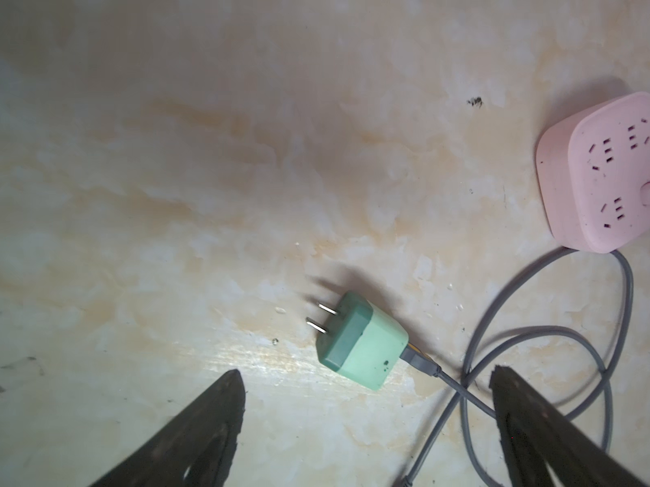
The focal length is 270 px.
Along the gripper's own axes, the pink power strip is offset from the fingertips by 167mm to the right, 47mm up and 130mm forward.
The remaining forward travel before the fingers are even with the green plug is 55mm.
